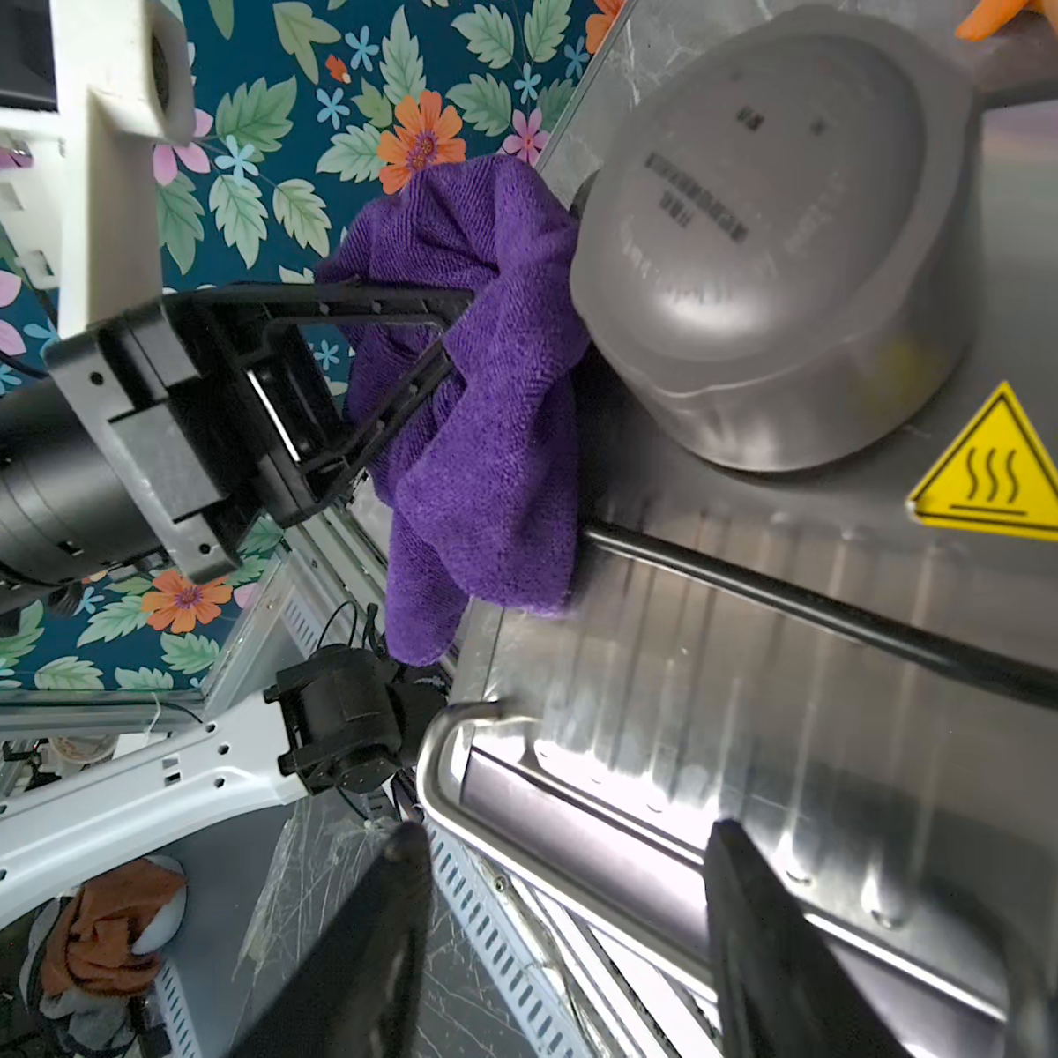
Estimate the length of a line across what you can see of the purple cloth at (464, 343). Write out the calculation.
Physical span ~ 12.9 cm
Endpoints: (430, 165), (516, 607)
Span in pixels = sqrt((516 - 430)**2 + (607 - 165)**2) = 450 px
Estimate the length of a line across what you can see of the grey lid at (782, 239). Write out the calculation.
Physical span ~ 6.8 cm
Endpoints: (579, 231), (962, 247)
Span in pixels = sqrt((962 - 579)**2 + (247 - 231)**2) = 383 px
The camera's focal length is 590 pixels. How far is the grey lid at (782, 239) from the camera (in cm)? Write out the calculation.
Distance from the camera = focal length * physical span / span in pixels = 590 * 6.8 / 383 = 10.5 cm
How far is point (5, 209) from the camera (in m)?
0.158
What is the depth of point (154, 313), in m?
0.143
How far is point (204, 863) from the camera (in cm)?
64.8
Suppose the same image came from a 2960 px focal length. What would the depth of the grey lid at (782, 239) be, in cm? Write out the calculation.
Distance from the camera = focal length * physical span / span in pixels = 2960 * 6.8 / 383 = 52.6 cm
